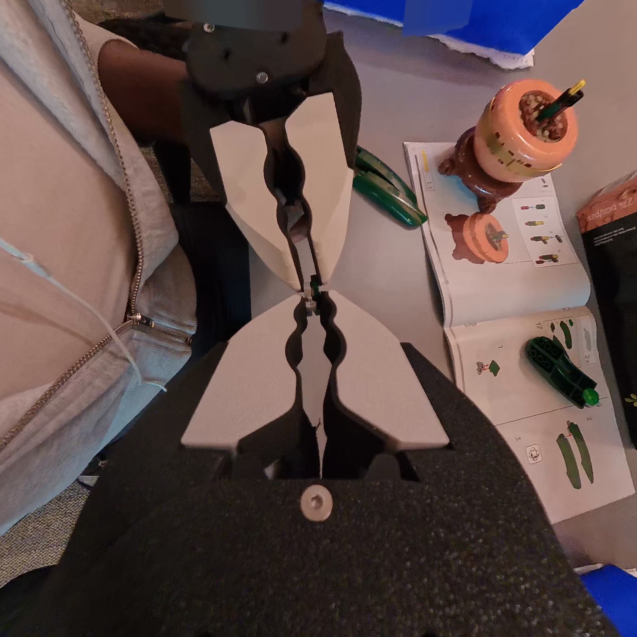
farther one between the point at (617, 116) and the point at (129, 209) - the point at (617, 116)
depth to the point at (261, 252) - 13.3 cm
the point at (420, 304) depth from viewpoint - 25.7 cm
distance the point at (305, 365) to the point at (84, 0) - 153.0 cm
the point at (305, 365) observed depth - 23.0 cm
the point at (129, 209) / the point at (122, 103) distance - 11.3 cm
